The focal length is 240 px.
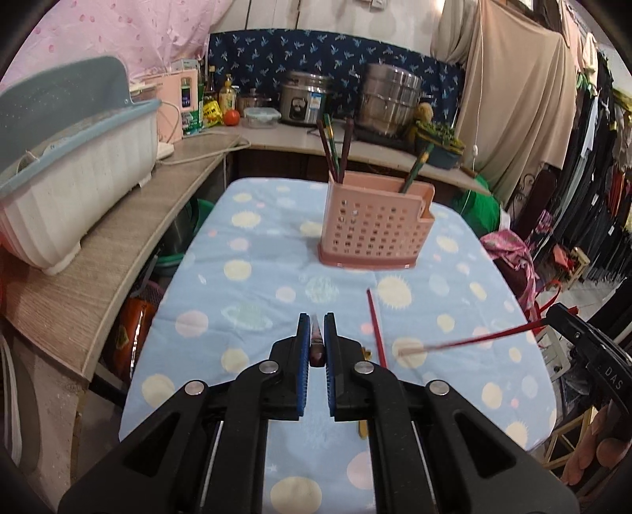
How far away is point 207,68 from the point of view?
0.952 m

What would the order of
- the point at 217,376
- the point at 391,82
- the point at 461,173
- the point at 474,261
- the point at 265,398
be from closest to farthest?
the point at 265,398, the point at 217,376, the point at 474,261, the point at 391,82, the point at 461,173

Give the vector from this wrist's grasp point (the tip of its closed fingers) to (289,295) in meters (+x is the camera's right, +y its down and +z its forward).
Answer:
(-0.040, 0.023, 0.223)

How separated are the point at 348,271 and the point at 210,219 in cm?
29.8

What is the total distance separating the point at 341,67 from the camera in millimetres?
996

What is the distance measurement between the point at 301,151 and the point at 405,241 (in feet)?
1.762

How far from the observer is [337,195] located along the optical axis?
33.1 centimetres

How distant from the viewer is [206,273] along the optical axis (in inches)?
14.16

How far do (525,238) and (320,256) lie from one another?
4.949 feet

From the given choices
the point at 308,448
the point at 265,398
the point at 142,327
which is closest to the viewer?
the point at 265,398

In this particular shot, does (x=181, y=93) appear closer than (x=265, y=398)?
No

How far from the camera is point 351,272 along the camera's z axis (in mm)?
406

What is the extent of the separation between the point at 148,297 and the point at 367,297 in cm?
54.8

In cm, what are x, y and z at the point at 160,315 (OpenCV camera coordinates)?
(-22.3, 8.4, 28.9)

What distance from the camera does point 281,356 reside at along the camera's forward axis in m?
0.087

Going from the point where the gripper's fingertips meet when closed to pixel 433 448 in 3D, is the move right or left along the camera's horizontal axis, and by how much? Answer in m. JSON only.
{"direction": "right", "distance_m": 0.032}

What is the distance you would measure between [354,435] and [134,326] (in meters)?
0.437

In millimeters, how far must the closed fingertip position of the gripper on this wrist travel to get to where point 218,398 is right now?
75

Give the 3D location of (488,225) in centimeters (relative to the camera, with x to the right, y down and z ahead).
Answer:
(89.3, -15.8, 102.9)

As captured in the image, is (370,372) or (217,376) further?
(217,376)

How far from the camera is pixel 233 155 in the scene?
0.873 meters

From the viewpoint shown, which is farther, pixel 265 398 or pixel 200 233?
pixel 200 233

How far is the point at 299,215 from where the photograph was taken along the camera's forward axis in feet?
1.688

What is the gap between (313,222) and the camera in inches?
19.77

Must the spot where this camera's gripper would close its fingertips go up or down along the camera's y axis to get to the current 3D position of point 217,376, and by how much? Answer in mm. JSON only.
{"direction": "down", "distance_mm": 107}

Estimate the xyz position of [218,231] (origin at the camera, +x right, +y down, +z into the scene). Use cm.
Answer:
(-18.8, -4.8, 44.0)

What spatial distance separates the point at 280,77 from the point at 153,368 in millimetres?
1372
